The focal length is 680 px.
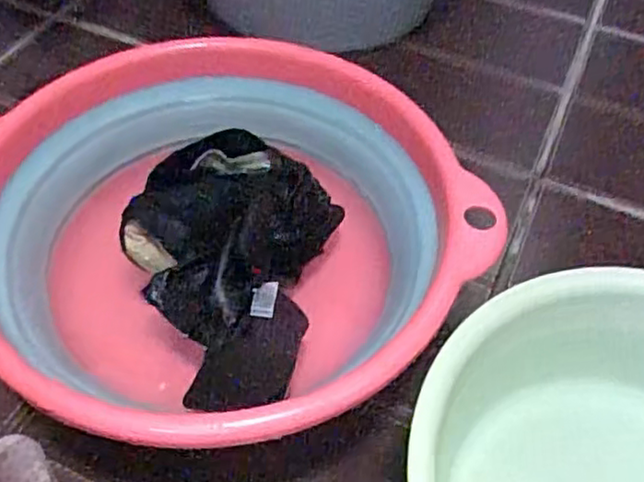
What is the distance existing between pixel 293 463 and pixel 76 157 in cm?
29.8

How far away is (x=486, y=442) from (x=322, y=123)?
0.30m

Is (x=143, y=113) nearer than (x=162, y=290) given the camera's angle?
No

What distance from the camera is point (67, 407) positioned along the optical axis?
1.241 feet

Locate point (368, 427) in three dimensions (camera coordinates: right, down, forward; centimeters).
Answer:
(3.4, 13.5, 49.0)

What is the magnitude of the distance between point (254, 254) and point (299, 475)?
6.49 inches

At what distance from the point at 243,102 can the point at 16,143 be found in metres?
0.19

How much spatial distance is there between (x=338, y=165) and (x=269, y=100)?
0.09 meters

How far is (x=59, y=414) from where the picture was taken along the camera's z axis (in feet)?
1.25

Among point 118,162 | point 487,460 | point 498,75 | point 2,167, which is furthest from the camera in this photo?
point 498,75

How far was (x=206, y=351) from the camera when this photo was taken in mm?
467

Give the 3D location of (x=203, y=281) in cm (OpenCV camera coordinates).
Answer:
(-8.6, 2.9, 49.2)

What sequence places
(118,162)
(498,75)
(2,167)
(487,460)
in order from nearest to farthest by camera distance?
(487,460)
(2,167)
(118,162)
(498,75)

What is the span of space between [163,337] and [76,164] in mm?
162

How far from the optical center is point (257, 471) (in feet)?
1.63

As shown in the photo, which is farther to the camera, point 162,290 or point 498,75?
point 498,75

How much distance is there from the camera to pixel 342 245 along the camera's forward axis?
56.5 centimetres

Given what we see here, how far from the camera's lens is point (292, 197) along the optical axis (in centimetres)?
53.3

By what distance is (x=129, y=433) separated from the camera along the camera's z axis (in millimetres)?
377

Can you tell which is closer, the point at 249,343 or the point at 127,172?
the point at 249,343

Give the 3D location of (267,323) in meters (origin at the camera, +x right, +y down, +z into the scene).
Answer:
(-0.039, 0.059, 0.485)

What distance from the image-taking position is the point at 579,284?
0.47 m

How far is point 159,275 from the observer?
49.5 cm
